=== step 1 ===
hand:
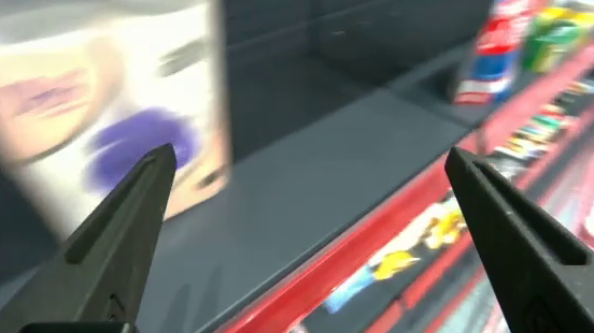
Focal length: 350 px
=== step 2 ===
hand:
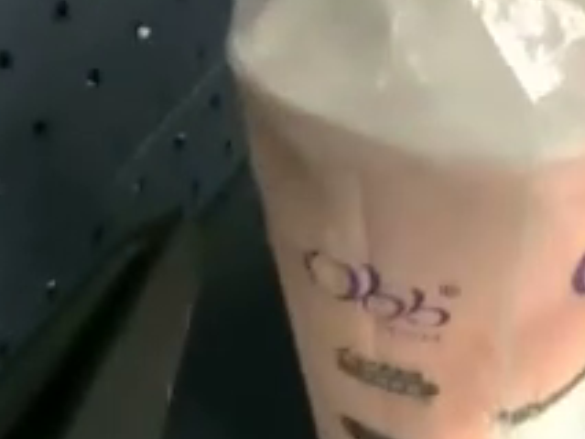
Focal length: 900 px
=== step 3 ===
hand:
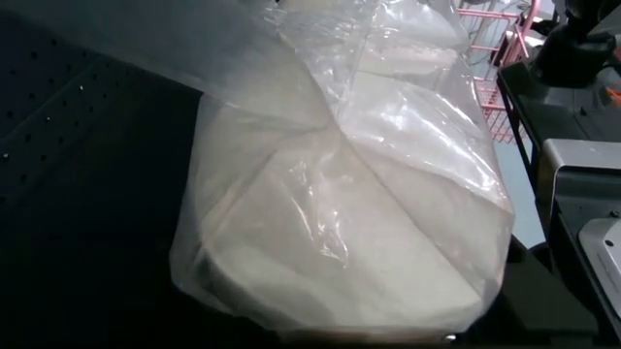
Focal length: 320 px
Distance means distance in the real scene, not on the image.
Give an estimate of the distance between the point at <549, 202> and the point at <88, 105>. Just about 22 in.
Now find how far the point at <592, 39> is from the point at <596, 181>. Best guess: 9 in.
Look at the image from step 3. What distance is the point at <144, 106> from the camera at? Its depth is about 15 in.
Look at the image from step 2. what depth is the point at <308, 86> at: Close to 5 in.
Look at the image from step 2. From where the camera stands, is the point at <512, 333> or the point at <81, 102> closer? Going with the point at <512, 333>.
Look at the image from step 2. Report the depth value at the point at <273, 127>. It's about 5 in away.
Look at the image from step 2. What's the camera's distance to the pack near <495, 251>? Roughly 5 in from the viewpoint.
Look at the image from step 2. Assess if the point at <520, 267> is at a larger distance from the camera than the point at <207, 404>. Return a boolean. False
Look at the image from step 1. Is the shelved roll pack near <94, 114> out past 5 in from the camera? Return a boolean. True
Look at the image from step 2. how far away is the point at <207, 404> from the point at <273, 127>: Looks like 8 in.
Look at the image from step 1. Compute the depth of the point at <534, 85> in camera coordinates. Somewhere near 21 in.
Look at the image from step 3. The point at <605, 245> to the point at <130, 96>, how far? It comes to 23 in.
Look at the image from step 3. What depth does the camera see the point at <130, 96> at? About 16 in from the camera.
